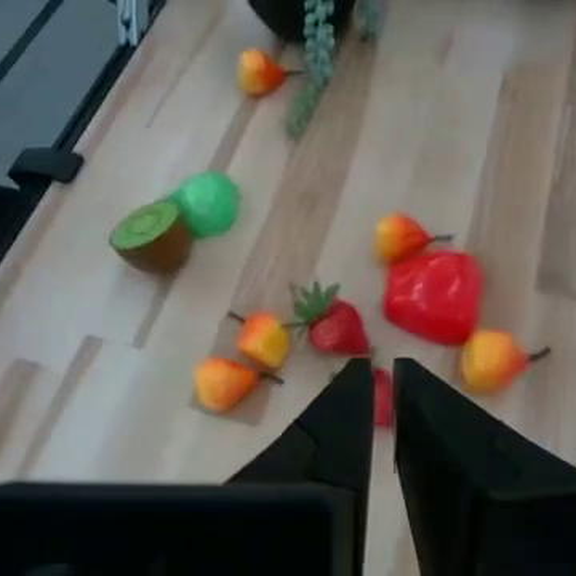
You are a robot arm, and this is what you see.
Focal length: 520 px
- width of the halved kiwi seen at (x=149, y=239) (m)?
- To fit around the halved kiwi seen at (x=149, y=239), the fingers should spread 0.048 m.
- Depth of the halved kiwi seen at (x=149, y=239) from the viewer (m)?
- The photo places the halved kiwi seen at (x=149, y=239) at a depth of 0.315 m.
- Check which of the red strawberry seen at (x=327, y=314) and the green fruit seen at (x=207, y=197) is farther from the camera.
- As for the red strawberry seen at (x=327, y=314) and the green fruit seen at (x=207, y=197), the farther away is the green fruit.
